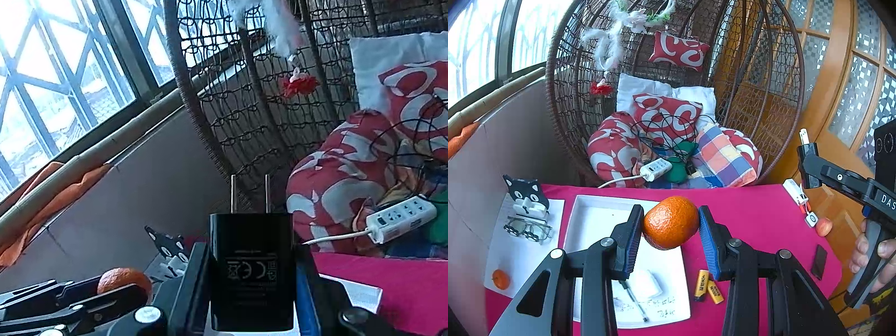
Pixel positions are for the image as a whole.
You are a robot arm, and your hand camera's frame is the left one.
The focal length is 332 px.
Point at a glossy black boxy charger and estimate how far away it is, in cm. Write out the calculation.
Position in the image: (252, 270)
Opposite edges: (211, 253), (293, 253)
Apparent size = 293 − 211 = 82 px
Real size ≈ 2.9 cm
Distance = focal length × real size / apparent size = 332 × 2.9 / 82 = 11.7 cm
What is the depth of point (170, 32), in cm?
56.8
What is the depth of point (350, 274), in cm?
51.5
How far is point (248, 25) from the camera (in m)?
0.717
